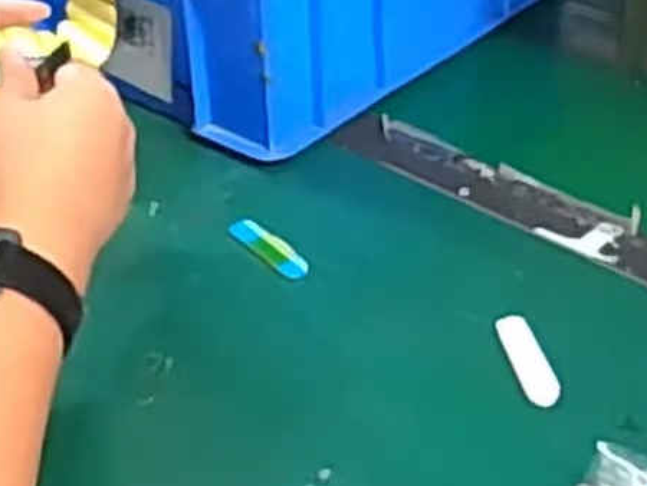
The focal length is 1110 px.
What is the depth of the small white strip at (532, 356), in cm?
53.7
